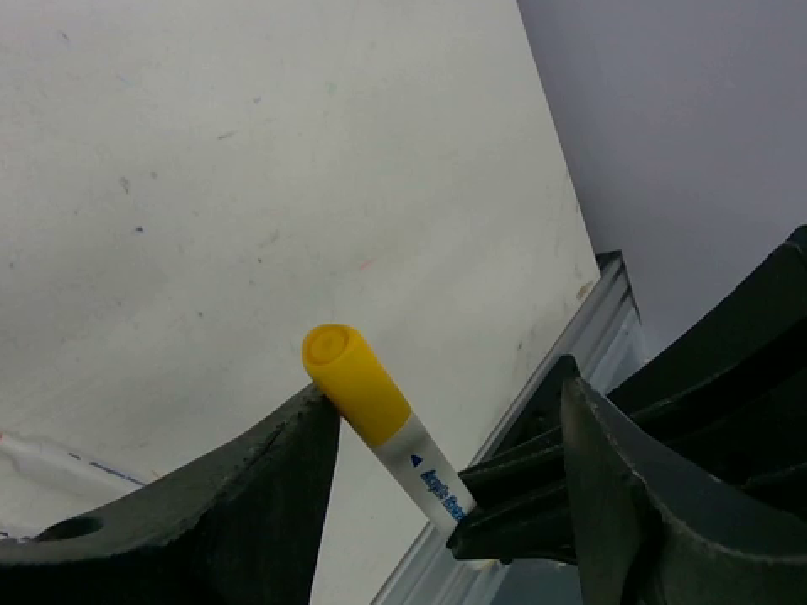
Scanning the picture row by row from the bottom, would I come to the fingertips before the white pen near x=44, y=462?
No.
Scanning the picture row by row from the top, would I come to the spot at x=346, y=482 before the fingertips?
No.
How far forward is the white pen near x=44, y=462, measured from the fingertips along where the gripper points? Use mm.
Roughly 33 mm.
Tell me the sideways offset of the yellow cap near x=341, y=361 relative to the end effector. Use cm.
My estimate is 2 cm left.
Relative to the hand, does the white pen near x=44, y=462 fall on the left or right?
Left, I think.
